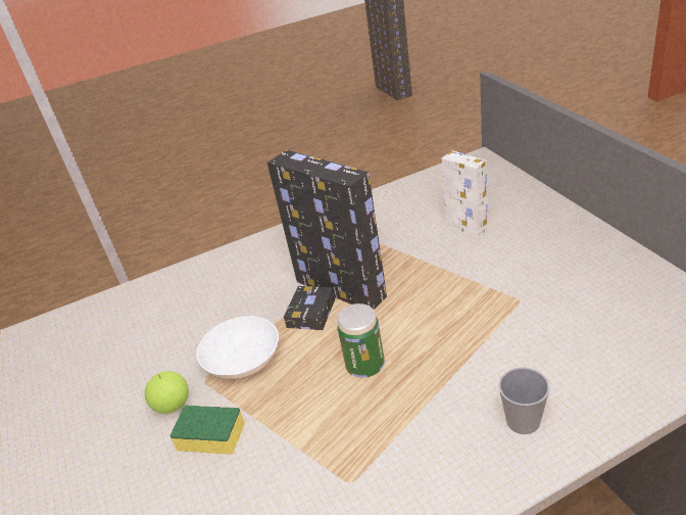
Which is the more distant of the sponge at (207,429) and the bowl at (238,346)?
Answer: the bowl
Depth check: which is nearer the camera, the spot at pixel (295,223) or the spot at pixel (27,496)?
Answer: the spot at pixel (27,496)
So which is further, the spot at pixel (280,229) or the spot at pixel (254,349)?
Answer: the spot at pixel (280,229)
depth from camera for the box at (466,193)
Answer: about 1.36 m
The spot at pixel (300,328): less than 0.5 m from camera? Write 1 for yes and 0 for no.
Answer: 0
Tell me the distance between the camera and the spot at pixel (156,386).
Answer: about 1.11 m
Need depth of the spot at pixel (610,483) from the camera.
Answer: about 1.77 m
